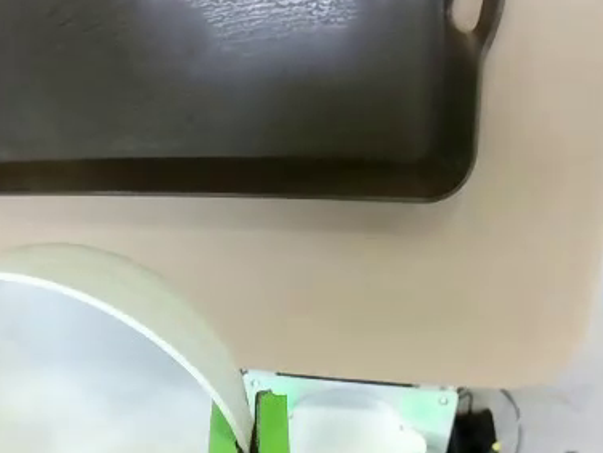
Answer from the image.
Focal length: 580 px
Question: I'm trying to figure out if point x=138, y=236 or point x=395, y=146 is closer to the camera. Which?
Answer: Point x=395, y=146

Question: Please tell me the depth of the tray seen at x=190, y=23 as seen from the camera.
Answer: 349mm

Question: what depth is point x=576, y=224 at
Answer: 372mm

